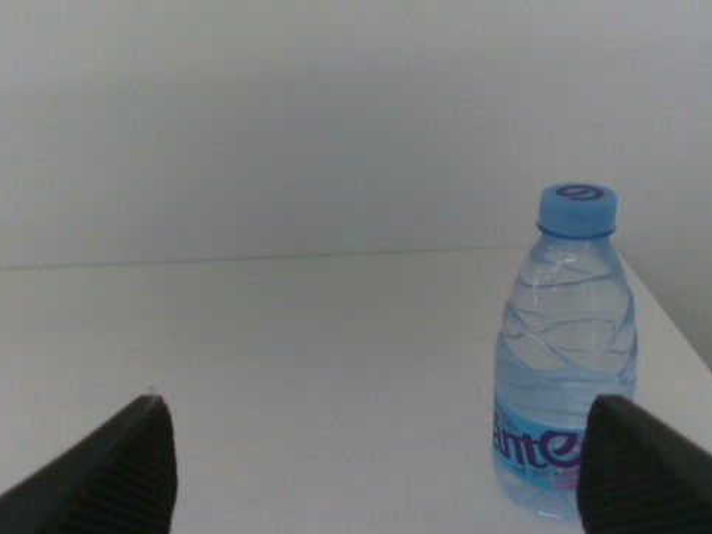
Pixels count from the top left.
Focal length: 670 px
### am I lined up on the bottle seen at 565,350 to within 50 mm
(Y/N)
N

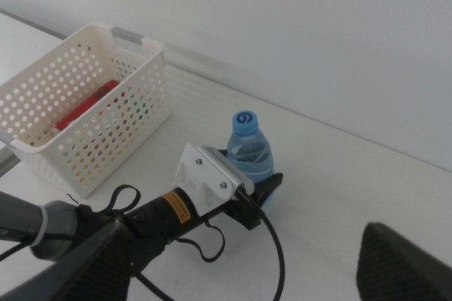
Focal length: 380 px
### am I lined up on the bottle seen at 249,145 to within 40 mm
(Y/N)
N

